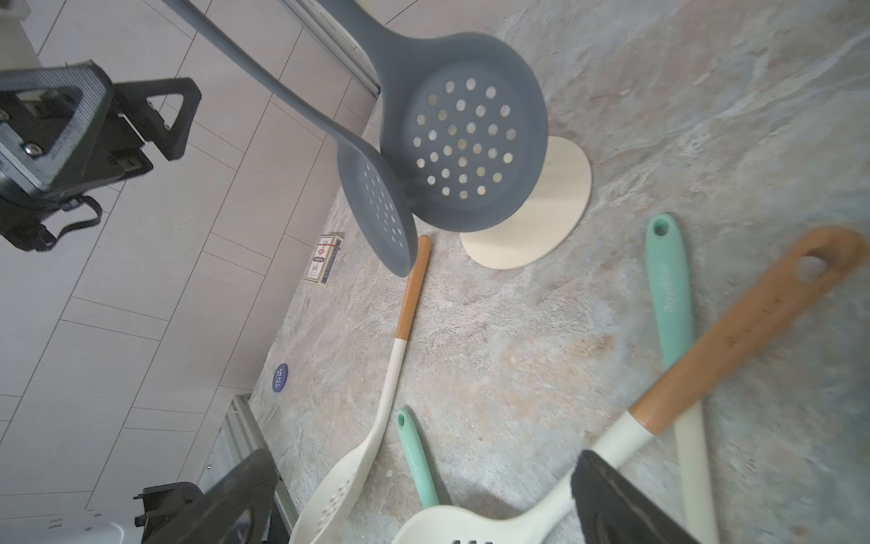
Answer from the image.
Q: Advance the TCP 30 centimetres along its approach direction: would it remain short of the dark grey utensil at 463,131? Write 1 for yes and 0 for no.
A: 0
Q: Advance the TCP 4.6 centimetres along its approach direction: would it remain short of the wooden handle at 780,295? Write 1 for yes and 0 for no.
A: 1
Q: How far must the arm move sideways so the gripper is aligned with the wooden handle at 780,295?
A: About 17.6 centimetres right, I think.
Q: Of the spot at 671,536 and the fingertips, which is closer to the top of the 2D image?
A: The fingertips are closer to the top edge than the spot at 671,536.
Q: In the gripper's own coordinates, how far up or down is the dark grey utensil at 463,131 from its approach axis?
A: It's 8.4 centimetres up.
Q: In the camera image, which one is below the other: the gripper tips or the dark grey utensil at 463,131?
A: In the camera image, the gripper tips are below the dark grey utensil at 463,131.
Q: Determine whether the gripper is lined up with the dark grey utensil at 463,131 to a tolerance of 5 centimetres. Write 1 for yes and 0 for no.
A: 0
